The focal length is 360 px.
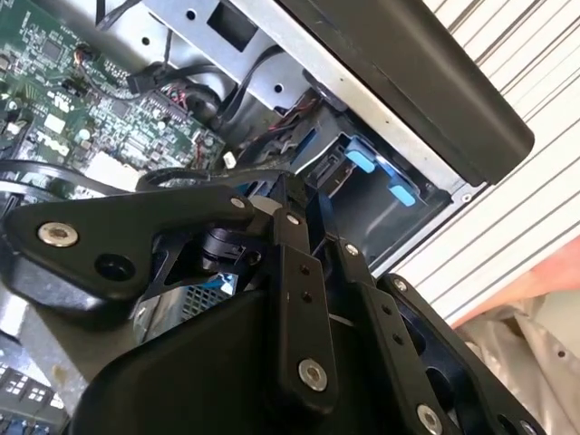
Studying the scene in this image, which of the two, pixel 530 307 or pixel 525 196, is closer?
pixel 525 196

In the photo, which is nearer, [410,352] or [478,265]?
[410,352]

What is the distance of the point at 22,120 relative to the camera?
0.29 metres

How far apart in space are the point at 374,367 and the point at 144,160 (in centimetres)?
29.1

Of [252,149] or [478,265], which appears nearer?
[252,149]

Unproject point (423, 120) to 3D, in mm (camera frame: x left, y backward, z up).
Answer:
(-60, -158, 43)

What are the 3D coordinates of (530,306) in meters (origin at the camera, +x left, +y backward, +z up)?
(-0.534, -0.784, -0.199)

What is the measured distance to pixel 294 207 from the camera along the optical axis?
130mm

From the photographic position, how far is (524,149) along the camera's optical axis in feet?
0.56

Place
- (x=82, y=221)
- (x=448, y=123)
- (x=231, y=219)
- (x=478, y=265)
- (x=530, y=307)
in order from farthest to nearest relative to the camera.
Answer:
(x=530, y=307) → (x=478, y=265) → (x=448, y=123) → (x=231, y=219) → (x=82, y=221)

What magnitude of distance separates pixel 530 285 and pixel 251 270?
602 millimetres

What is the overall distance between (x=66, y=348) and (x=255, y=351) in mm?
33

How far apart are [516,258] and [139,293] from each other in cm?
47.6

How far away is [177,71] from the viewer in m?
0.27

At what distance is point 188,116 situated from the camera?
0.29 meters

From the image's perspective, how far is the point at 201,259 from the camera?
104 mm

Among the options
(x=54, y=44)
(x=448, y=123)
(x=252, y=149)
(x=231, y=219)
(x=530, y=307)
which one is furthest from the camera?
(x=530, y=307)

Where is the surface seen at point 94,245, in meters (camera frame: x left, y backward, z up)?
(0.038, -0.070, -0.006)

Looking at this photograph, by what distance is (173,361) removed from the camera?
61 millimetres

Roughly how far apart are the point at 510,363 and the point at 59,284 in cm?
76.4

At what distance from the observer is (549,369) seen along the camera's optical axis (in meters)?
0.61

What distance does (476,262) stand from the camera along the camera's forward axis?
0.43 m

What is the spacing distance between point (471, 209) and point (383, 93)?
29.0 cm
